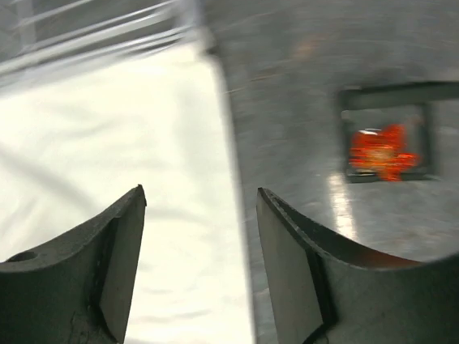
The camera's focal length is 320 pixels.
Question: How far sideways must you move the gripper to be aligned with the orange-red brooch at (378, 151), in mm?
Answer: Estimate: 145 millimetres to the right.

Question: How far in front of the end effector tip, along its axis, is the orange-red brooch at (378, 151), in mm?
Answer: 86 millimetres forward.

